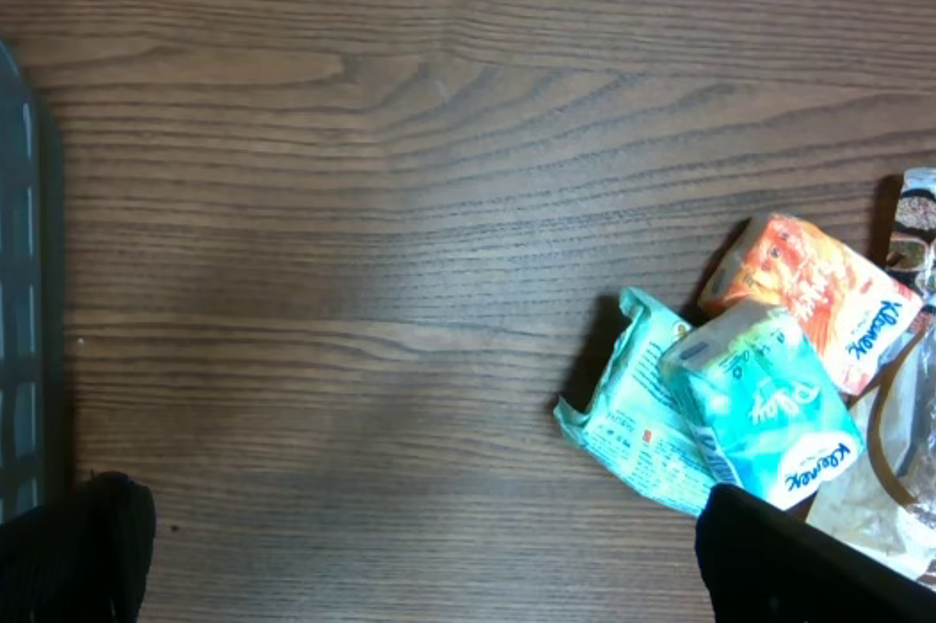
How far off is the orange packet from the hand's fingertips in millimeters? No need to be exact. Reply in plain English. Straight-line range from the fingertips to the orange packet: 231 millimeters.
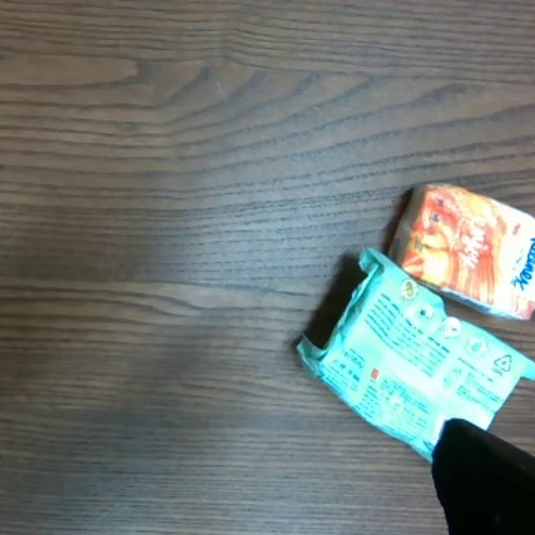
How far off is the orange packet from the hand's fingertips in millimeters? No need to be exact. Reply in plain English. Straight-line range from the fingertips to the orange packet: 216 millimeters.
